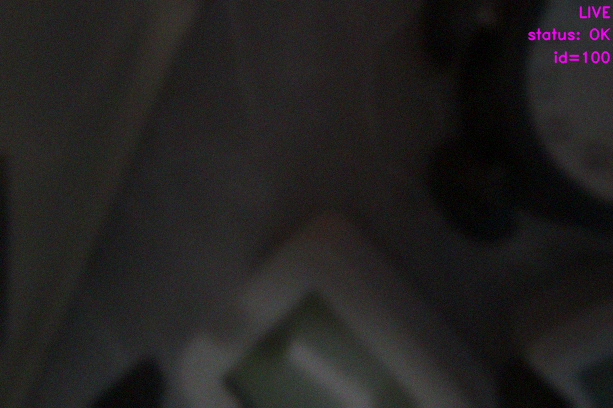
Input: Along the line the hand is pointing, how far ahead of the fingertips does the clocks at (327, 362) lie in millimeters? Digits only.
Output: 9
